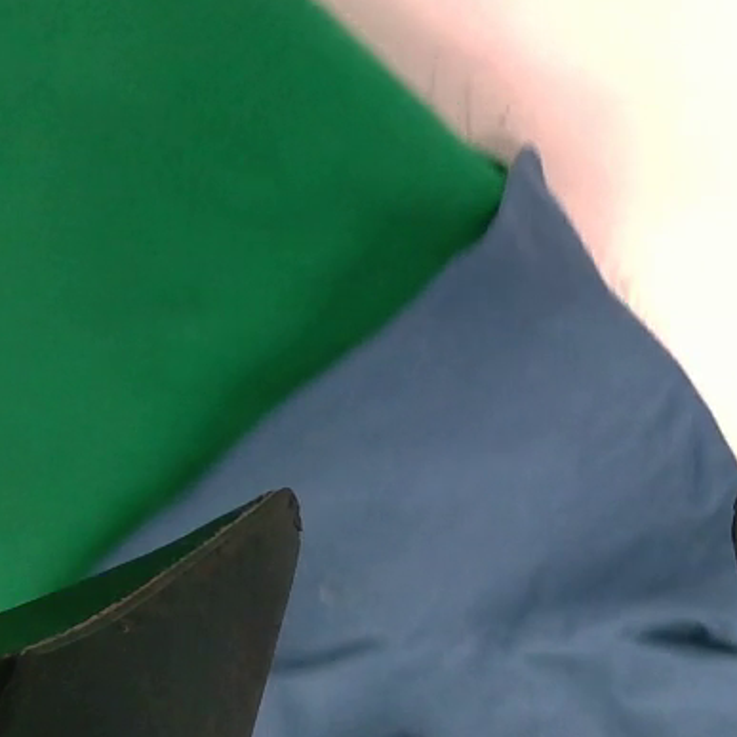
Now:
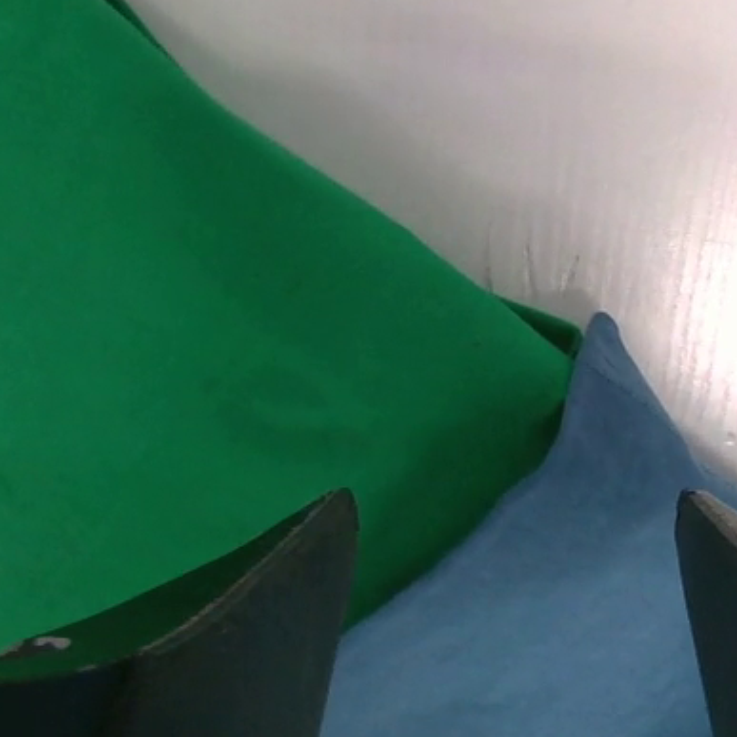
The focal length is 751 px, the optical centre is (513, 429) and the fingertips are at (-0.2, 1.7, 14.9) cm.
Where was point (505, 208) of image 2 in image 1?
[453, 46]
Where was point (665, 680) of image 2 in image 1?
[558, 504]
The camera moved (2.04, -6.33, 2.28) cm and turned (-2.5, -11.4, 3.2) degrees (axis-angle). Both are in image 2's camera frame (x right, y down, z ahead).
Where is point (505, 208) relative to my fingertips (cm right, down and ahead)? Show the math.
Match in image 1: (453, 46)
Lens distortion: small
Corrected for the turn = (453, 46) rotated by (2.5, 11.4, -3.2) degrees = (580, 3)
Parallax in y = 3 - 208 = -205 px
Pixels from centre = 3 - 429 = -426 px
Depth = (focal length * move down - pixels from centre * move ahead) / parallax = (751 * (-6.33) - (-426) * 2.28) / (-205) = (-4753.83 - (-971.28)) / (-205) = -3782.55 / (-205) = 18.5 cm
Right of the camera = (x - centre x) * depth / focal length = (505 - 513) * 18.5 / 751 = -0.2 cm
Down from the camera = (y - centre y) * depth / focal length = (208 - 429) * 18.5 / 751 = -5.4 cm
From the fingertips = (right, down, depth) - fingertips = (-0.2, -5.4, 18.5) - (-0.2, 1.7, 14.9) = (0.0, -7.1, 3.6) cm
Between the fingers? no
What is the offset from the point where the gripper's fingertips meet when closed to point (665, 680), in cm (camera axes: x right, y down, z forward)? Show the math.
Match in image 1: (558, 504)
Lens distortion: small
Corrected for the turn = (558, 504) rotated by (2.5, 11.4, -3.2) degrees = (715, 466)
Parallax in y = 466 - 680 = -214 px
Pixels from centre = 466 - 429 = 37 px
Depth = (focal length * move down - pixels from centre * move ahead) / parallax = (751 * (-6.33) - 37 * 2.28) / (-214) = (-4753.83 - 84.36) / (-214) = -4838.19 / (-214) = 22.6 cm
Right of the camera = (x - centre x) * depth / focal length = (665 - 513) * 22.6 / 751 = 4.6 cm
Down from the camera = (y - centre y) * depth / focal length = (680 - 429) * 22.6 / 751 = 7.6 cm
From the fingertips = (right, down, depth) - fingertips = (4.6, 7.6, 22.6) - (-0.2, 1.7, 14.9) = (4.8, 5.9, 7.7) cm
Between the fingers? no
